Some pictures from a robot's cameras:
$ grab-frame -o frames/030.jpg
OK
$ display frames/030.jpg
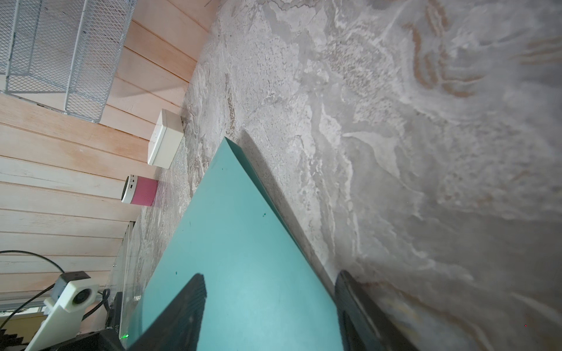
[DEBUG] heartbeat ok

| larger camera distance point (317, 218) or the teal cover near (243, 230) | teal cover near (243, 230) |
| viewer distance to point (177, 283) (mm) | 231 |
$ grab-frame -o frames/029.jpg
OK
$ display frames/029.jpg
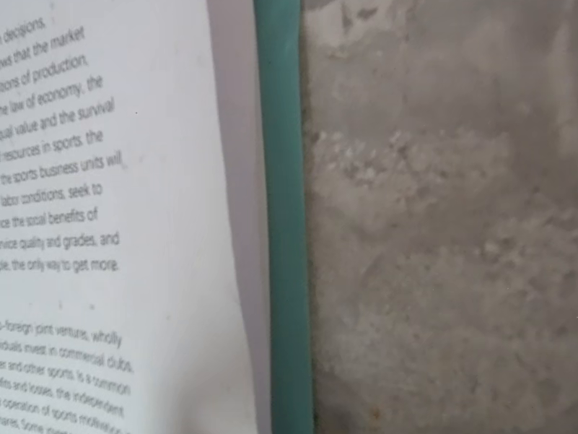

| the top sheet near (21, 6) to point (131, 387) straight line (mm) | 92 |
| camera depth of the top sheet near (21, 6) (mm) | 115 |
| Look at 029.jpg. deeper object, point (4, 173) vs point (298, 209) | point (4, 173) |
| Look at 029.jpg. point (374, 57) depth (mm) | 93 |
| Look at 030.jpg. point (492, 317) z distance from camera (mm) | 61 |
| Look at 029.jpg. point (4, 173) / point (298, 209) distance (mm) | 81 |
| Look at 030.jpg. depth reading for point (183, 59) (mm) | 496 |
